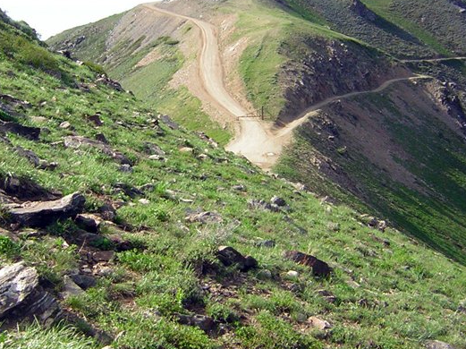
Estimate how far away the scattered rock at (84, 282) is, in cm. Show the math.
Endpoints: (69, 277), (96, 282)
Physical size ~ 33.6 cm
Apparent size = sqrt((96 - 69)**2 + (282 - 277)**2) = 27 px
Focal length ~ 510 px
Depth = focal length * physical size / apparent size = 510 * 33.6 / 27 = 634.7 cm
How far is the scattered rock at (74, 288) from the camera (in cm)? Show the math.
Endpoints: (66, 275), (66, 297)
Physical size ~ 26.4 cm
Apparent size = 297 - 275 = 22 px
Depth = focal length * physical size / apparent size = 510 * 26.4 / 22 = 612.0 cm
